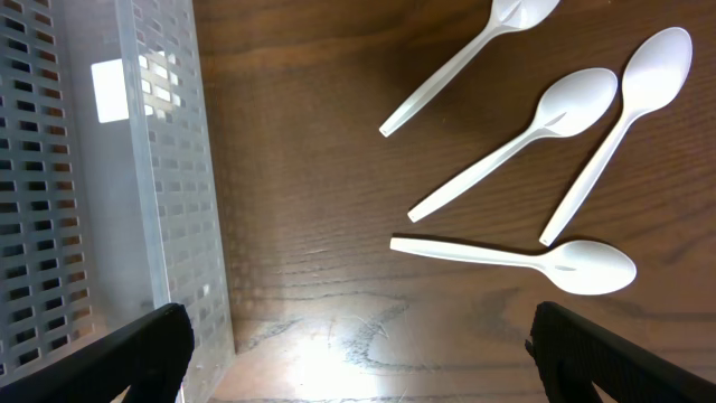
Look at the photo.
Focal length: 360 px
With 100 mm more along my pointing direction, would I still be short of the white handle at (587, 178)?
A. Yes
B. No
A.
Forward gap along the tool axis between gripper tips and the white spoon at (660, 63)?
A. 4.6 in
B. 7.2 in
B.
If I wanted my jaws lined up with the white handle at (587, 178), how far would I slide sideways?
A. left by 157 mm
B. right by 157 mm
B.
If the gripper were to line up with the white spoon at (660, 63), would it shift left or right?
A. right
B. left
A.
